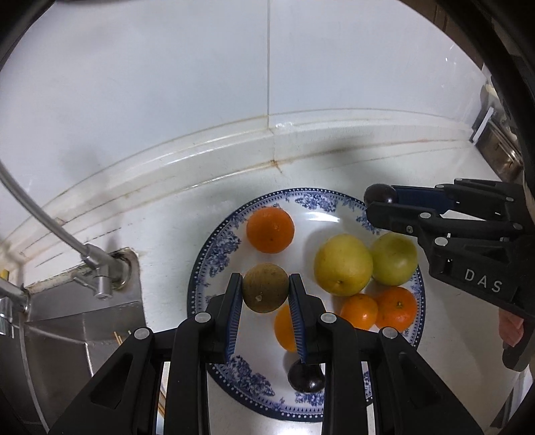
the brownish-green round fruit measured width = 1 inch
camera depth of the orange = 6 inches
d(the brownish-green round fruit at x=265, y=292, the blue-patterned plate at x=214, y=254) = 3 inches
